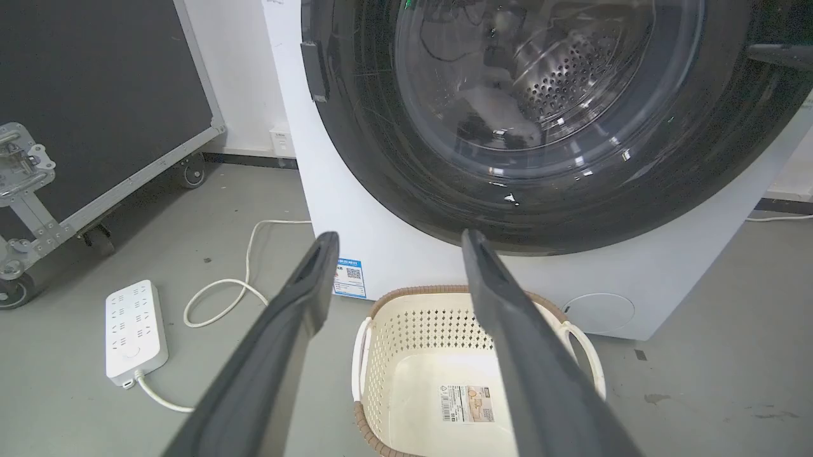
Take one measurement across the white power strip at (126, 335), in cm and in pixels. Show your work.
Real span ≈ 11.5 cm
Opposite edges: (105, 339), (163, 329)
Span in the image = √((163 − 105)² + (339 − 329)²) = 59 px
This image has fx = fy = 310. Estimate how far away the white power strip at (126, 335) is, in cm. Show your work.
Depth = focal length × real span / span in the image = 310 × 11.5 / 59 = 60.4 cm
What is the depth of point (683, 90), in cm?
30.0
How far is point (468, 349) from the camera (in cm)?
55.8
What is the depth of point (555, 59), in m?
0.349
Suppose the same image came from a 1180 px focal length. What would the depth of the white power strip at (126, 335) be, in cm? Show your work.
Depth = focal length × real span / span in the image = 1180 × 11.5 / 59 = 230.0 cm
